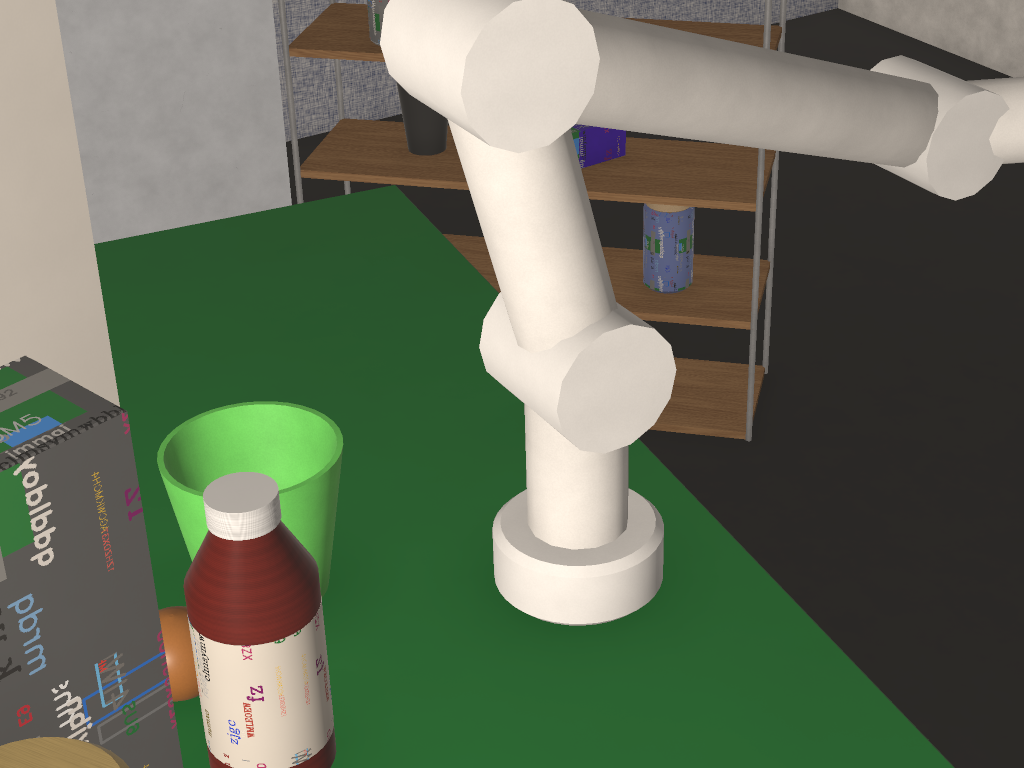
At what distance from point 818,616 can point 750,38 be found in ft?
2.64

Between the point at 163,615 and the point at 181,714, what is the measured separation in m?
0.05

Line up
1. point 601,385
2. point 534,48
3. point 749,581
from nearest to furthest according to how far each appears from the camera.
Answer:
point 534,48, point 601,385, point 749,581

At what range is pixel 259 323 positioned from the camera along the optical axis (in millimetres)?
1134

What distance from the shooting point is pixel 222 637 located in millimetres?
719

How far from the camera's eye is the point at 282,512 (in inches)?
32.43

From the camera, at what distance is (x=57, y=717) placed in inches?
26.59

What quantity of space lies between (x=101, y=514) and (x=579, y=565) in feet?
0.85

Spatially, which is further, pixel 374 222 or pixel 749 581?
pixel 374 222

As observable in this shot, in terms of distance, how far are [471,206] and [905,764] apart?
8.756ft

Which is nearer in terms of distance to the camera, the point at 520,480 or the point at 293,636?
the point at 293,636

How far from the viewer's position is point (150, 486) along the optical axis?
97.3 cm

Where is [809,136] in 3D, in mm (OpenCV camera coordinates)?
(149, -124, 894)

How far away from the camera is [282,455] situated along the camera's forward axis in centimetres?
89.5

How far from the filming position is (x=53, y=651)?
66.3 cm

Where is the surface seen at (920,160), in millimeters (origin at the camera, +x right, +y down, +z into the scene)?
(226, -123, 988)

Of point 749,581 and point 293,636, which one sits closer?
point 293,636

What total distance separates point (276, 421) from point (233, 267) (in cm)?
33.8

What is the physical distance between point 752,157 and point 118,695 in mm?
2003

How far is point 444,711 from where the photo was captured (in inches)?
31.70

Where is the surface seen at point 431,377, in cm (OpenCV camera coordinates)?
(-4.8, -0.4, 106.8)

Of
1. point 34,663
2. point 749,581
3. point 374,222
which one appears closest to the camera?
point 34,663

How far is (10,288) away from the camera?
762 millimetres
